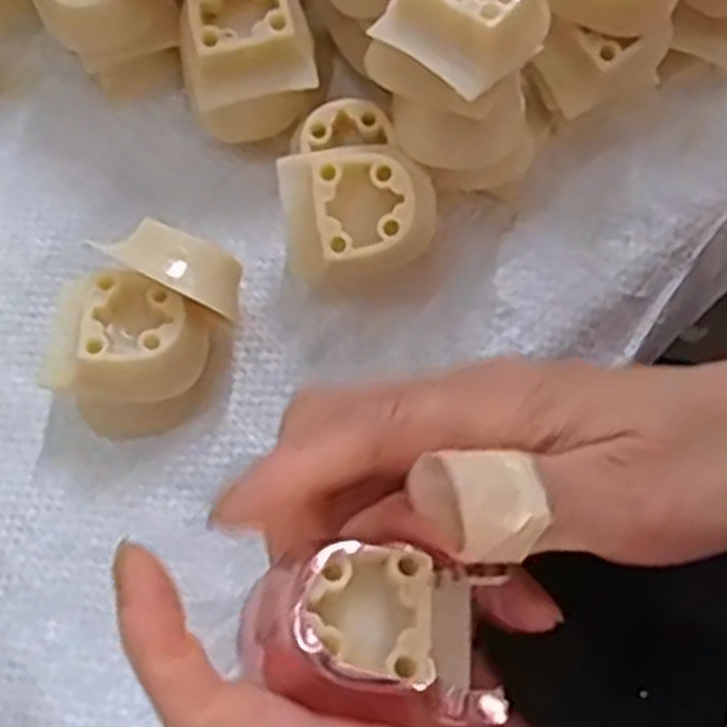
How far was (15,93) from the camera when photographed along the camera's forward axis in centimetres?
34.3

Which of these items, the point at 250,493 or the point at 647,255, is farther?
the point at 647,255

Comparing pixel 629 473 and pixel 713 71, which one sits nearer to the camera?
pixel 629 473

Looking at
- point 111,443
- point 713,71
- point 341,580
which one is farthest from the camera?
point 713,71

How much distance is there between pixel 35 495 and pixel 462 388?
15.1cm

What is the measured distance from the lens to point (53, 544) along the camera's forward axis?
29.2 centimetres

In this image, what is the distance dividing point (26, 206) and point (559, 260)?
18.0cm

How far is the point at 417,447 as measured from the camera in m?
0.208

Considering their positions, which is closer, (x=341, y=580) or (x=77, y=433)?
(x=341, y=580)

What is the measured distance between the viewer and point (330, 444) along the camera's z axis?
210 mm

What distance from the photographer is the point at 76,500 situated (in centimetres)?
29.8

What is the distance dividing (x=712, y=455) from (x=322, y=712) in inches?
3.97

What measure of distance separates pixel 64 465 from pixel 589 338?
0.575 feet

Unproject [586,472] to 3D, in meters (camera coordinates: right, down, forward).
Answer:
(0.046, 0.023, 0.203)

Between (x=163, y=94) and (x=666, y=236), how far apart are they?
0.180m

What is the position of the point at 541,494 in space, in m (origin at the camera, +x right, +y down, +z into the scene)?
(0.036, 0.027, 0.198)

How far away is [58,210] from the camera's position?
0.330 meters

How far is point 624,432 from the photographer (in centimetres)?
21.1

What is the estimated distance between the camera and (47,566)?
0.289m

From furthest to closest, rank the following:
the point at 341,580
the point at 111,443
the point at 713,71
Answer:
the point at 713,71 → the point at 111,443 → the point at 341,580

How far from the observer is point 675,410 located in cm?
21.9

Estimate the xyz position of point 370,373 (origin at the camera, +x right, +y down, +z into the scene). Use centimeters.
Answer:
(0.2, 0.3, 31.2)

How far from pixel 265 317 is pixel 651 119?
14.9 cm
